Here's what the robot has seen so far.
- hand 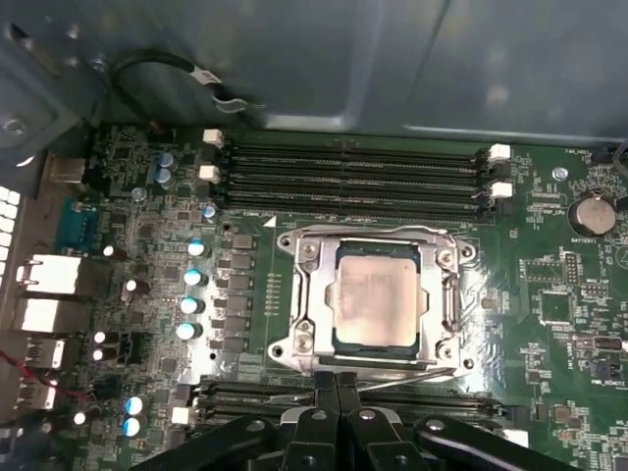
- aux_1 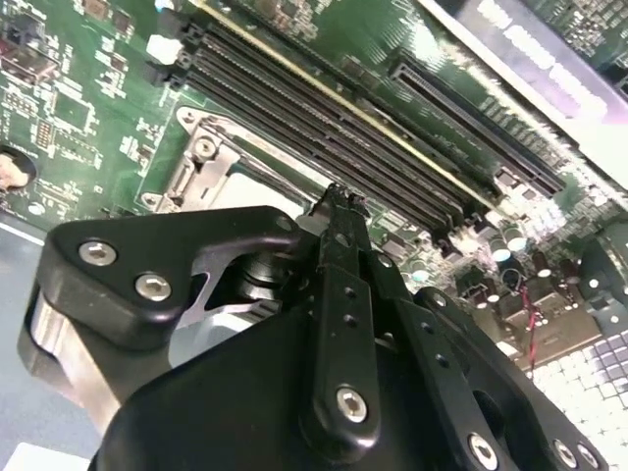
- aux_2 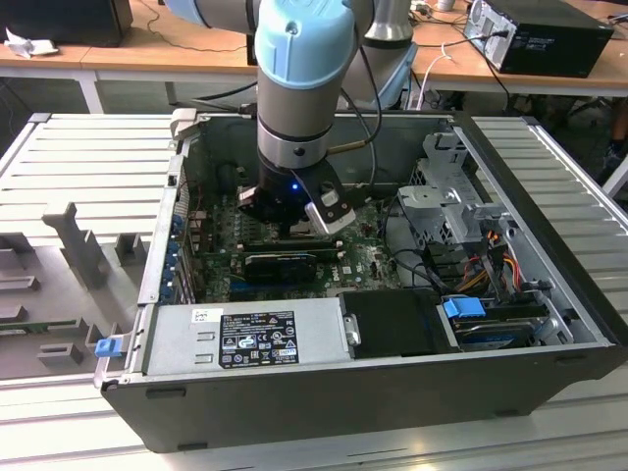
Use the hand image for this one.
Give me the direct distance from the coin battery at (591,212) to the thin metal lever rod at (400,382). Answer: I'd say 13.2 cm.
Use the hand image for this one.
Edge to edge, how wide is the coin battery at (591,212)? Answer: 2.5 cm wide.
